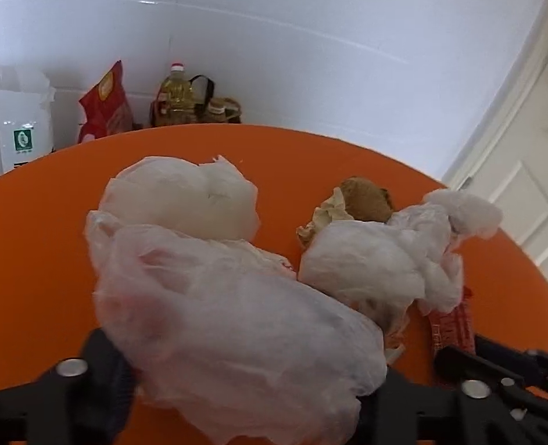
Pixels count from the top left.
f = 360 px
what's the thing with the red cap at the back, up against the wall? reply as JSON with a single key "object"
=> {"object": "bottle of yellow liquid"}
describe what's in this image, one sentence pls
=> A gripper is close to some crumpled translucent plastic bags and a brown lumpy item on an orange surface, with a bottle, a red bag and other items by a white wall behind and a white door at the right.
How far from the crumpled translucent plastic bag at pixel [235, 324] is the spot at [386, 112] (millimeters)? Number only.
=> 1001
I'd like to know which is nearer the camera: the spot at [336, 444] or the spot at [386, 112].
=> spot at [336, 444]
